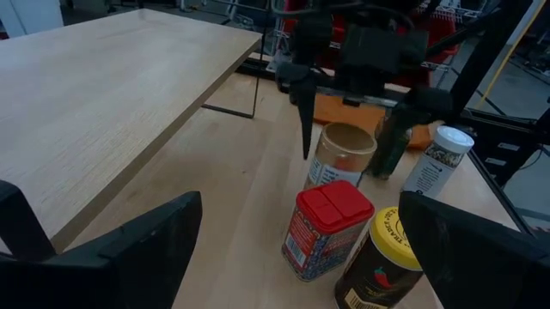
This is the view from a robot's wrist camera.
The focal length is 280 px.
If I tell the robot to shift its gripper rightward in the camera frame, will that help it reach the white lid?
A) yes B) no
A)
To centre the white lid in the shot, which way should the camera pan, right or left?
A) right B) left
A)
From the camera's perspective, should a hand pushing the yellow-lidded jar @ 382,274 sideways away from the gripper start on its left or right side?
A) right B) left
B)
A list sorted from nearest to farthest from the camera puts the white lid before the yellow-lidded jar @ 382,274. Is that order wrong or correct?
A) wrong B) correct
A)
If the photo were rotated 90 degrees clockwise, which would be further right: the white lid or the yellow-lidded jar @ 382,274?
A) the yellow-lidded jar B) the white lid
B)
